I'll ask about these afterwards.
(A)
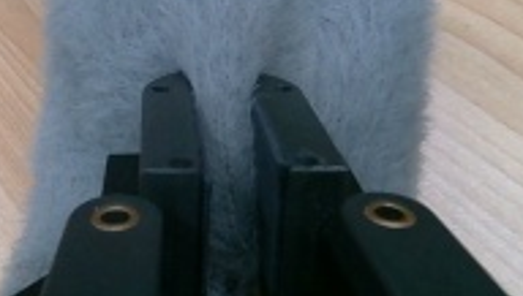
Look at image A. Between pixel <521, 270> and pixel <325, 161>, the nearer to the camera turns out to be pixel <325, 161>.
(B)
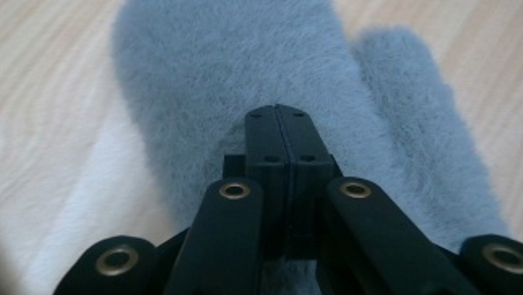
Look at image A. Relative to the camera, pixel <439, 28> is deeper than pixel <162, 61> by 105 mm.
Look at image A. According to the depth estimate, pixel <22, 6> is 211 mm from the camera.
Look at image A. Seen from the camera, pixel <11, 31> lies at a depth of 207 mm.
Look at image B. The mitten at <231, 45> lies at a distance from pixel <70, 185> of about 78 mm.
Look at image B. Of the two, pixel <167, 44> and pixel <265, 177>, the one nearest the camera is pixel <265, 177>.
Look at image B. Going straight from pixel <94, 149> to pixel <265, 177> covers 75 mm.
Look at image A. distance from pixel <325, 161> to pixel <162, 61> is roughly 48 mm
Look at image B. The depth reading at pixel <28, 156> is 124 mm.
